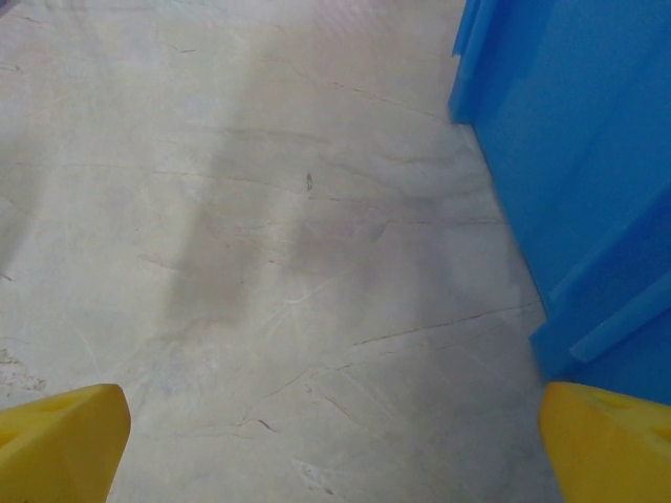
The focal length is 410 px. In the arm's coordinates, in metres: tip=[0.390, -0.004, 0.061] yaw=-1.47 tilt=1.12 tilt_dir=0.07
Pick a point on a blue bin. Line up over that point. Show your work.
Blue bin: at (562, 89)
Where the gripper would land: (325, 452)
Gap right in the picture ≈ 0.073 m
Gap up in the picture ≈ 0.091 m
Picture right, in the arm's axes = (cos(yaw), sin(yaw)) = (cos(-1.47), sin(-1.47)) = (0.101, -0.995)
Picture up, in the arm's axes = (-sin(yaw), cos(yaw)) = (0.995, 0.101)
Move = gap right × picture right + gap up × picture up = 0.073 × (0.101, -0.995) + 0.091 × (0.995, 0.101) = (0.098, -0.063) m
Target = tip + move = (0.390, -0.004) + (0.098, -0.063) = (0.488, -0.067) m
Length of the move = √(0.098² + (-0.063)²) = 0.117 m
Lined up already (within 0.02 m)? 0.117 ≥ 0.02, so no
